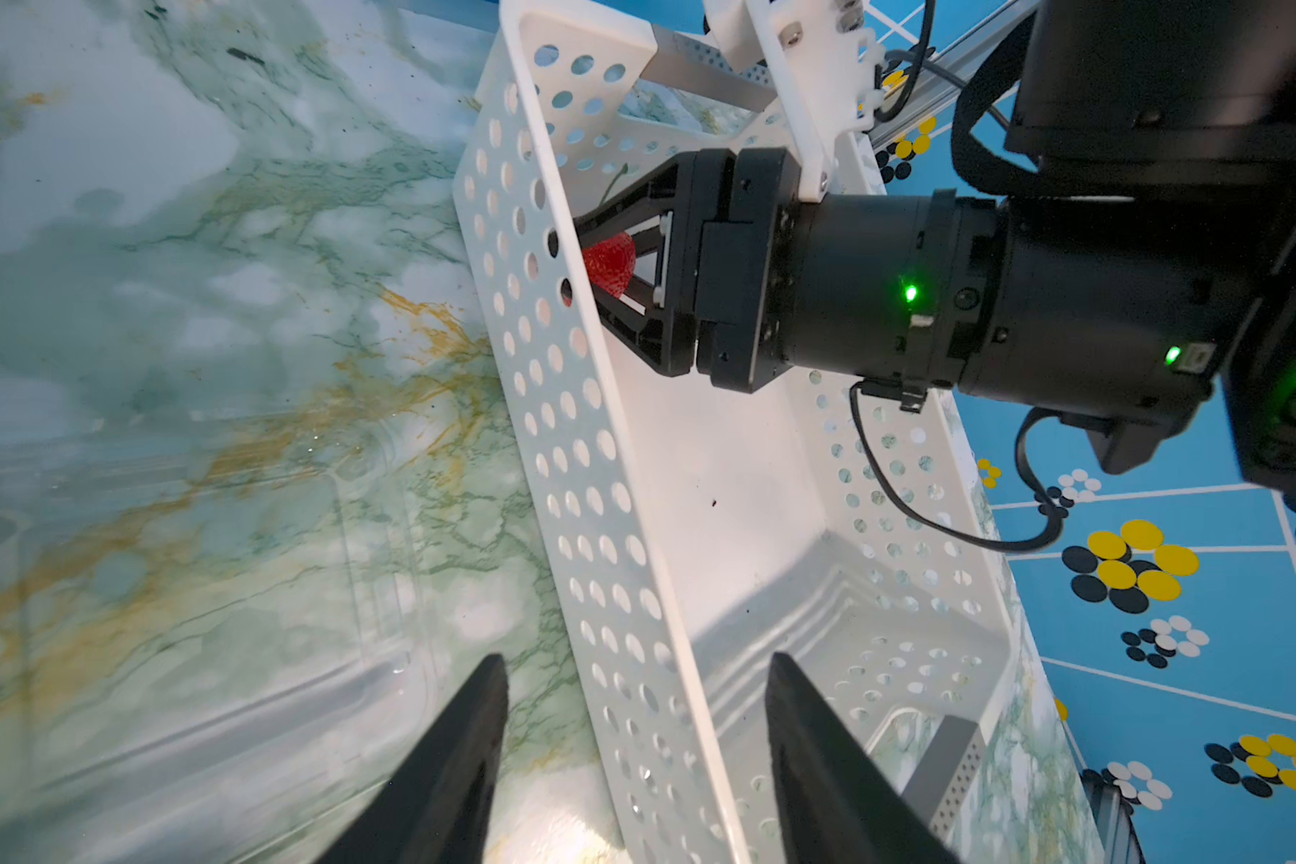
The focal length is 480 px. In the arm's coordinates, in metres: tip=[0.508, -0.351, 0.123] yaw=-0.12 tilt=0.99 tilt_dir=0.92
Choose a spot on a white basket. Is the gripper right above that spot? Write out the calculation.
White basket: pixel (727, 544)
Where the gripper would land: (458, 639)
Offset right in the picture ≈ 0.139 m
Offset up in the picture ≈ 0.036 m
Picture right, in the arm's axes = (cos(yaw), sin(yaw)) = (cos(-0.12), sin(-0.12)) = (0.993, -0.120)
Picture up, in the arm's axes = (-sin(yaw), cos(yaw)) = (0.120, 0.993)
Move = offset right · picture right + offset up · picture up = 0.139 · (0.993, -0.120) + 0.036 · (0.120, 0.993) = (0.142, 0.019) m
Target = tip + move = (0.508, -0.351) + (0.142, 0.019) = (0.650, -0.332) m
Length of the move = √(0.142² + 0.019²) = 0.143 m
Lined up (within 0.02 m)? 0.143 ≥ 0.02, so no
